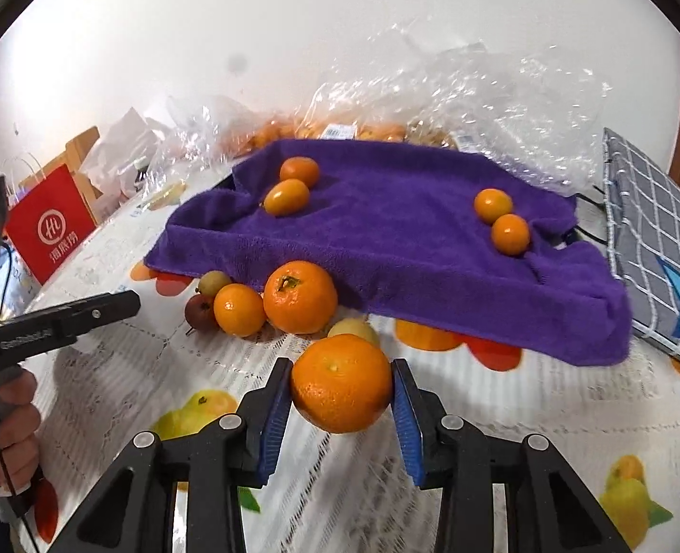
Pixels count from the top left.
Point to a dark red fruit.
(198, 311)
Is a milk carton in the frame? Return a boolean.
false
